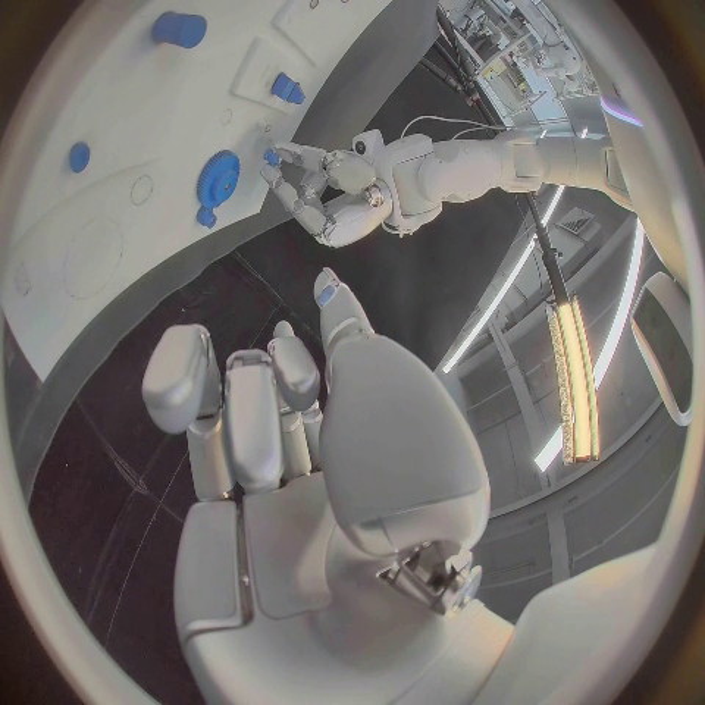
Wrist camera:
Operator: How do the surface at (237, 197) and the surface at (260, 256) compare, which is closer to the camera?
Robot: Should be the surface at (237, 197).
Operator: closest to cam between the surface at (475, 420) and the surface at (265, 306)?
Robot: That's the surface at (265, 306).
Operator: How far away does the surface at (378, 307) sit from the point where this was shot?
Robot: Around 0.943 m.
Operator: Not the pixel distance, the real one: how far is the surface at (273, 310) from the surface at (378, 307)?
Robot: Around 0.484 m, point to point.
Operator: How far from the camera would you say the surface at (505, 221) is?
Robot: Around 0.784 m.
